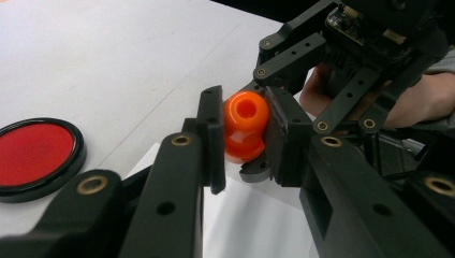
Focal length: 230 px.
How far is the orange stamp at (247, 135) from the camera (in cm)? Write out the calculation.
Actual size ≈ 3.1 cm
Endpoints: (246, 90), (248, 161)
Size in the image = √((248 - 246)² + (161 - 90)²) = 71 px
Depth = focal length × actual size / size in the image = 230 × 3.1 / 71 = 10.0 cm
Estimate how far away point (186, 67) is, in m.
0.292
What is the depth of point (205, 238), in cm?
15.8
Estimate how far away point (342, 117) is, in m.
0.114
